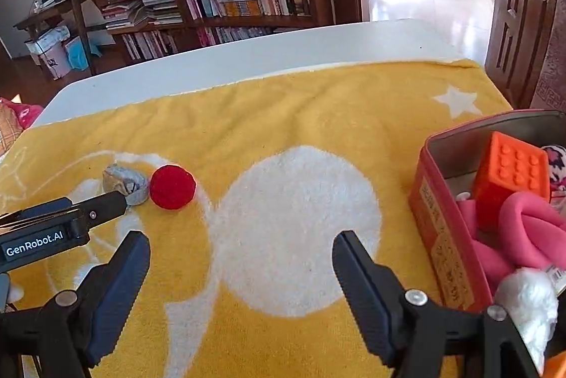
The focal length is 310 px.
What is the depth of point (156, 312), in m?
0.20
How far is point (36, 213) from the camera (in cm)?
22.2
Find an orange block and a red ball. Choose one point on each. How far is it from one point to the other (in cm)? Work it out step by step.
Orange block: pixel (501, 170), depth ≈ 14.9 cm
Red ball: pixel (172, 186), depth ≈ 26.0 cm
Offset across the image ≈ 23.1 cm
Depth offset = 26.0 − 14.9 = 11.1 cm
Total distance = √(offset across the image² + depth offset²) = √(23.1² + 11.1²) = 25.6 cm
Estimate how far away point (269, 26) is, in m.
1.50
